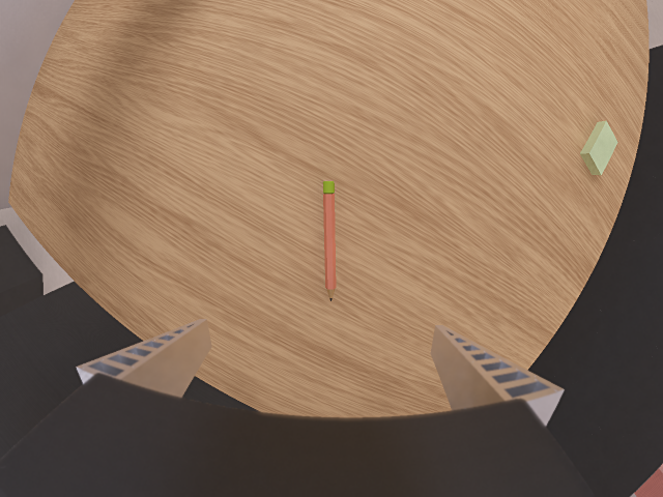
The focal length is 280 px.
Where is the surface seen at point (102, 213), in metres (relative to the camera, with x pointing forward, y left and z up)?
(0.241, 0.264, 0.040)

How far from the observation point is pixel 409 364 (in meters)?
0.260

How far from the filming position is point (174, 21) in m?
0.189

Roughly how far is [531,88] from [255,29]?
0.271 m

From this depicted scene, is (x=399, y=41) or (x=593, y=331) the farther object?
(x=593, y=331)

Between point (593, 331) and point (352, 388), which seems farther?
point (593, 331)

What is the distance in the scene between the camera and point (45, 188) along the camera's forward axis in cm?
23.8

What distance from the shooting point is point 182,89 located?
0.208 m

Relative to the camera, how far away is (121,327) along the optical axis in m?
0.551

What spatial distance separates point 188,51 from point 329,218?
22.2 cm

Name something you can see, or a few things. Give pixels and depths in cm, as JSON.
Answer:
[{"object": "pencil", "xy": [329, 236], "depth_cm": 22.5}, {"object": "block", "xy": [599, 148], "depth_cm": 18.1}]

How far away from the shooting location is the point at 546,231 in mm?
221

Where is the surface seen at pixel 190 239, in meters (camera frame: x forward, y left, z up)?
(0.241, 0.135, 0.008)

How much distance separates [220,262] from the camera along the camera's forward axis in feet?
0.803

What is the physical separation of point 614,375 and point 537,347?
0.238 m

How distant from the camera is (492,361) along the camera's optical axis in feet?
0.250

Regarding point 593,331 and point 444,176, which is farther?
point 593,331

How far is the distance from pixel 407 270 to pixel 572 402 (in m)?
0.442
